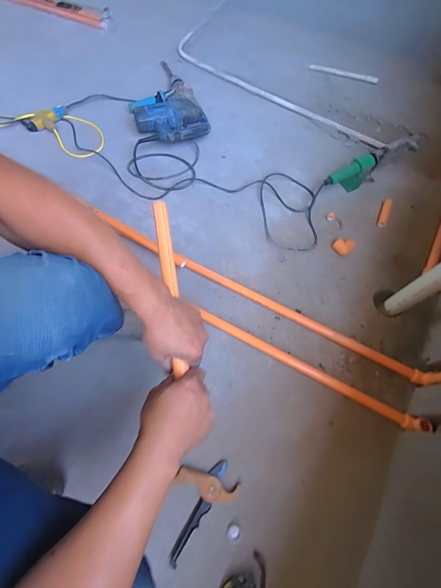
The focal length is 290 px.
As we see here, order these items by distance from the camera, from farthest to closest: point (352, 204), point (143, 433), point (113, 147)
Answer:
1. point (113, 147)
2. point (352, 204)
3. point (143, 433)

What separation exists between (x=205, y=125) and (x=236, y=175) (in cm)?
20.9

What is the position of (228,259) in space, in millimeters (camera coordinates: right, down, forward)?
(26, -107, 893)

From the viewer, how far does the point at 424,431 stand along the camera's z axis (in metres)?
0.66

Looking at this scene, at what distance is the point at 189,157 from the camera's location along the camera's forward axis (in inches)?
41.37

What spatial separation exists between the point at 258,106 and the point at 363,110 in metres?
0.46

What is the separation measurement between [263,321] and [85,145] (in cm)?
89.1

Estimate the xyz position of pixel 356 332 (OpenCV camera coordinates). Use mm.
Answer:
(380, 106, 812)

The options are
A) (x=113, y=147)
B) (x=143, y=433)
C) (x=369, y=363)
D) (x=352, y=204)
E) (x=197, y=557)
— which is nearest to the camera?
(x=143, y=433)

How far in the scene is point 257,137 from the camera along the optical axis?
111.9cm

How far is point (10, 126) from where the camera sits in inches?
42.84

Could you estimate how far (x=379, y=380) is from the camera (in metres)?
0.76

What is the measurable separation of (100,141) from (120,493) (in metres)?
1.13

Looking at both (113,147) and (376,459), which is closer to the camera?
(376,459)

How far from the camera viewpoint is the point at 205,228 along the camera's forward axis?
3.083ft

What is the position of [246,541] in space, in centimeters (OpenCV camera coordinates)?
(5.5, 51.9, 60.8)

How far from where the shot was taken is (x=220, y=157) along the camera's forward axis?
1078 mm

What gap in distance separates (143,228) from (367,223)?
74.2cm

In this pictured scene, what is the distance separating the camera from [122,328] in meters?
0.71

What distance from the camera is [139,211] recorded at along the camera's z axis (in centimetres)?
95.6

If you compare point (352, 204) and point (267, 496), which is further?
point (352, 204)

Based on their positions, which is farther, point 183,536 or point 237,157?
point 237,157

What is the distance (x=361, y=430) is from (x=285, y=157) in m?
0.93
